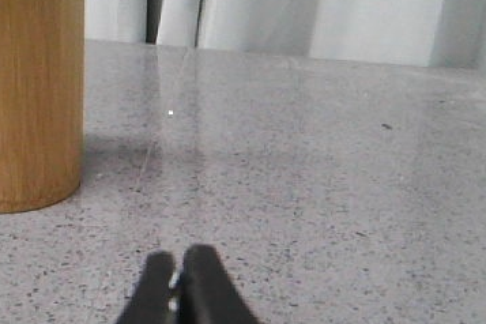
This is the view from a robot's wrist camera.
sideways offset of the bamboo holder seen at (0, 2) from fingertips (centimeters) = 9 to the left
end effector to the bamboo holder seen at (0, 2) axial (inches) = 8
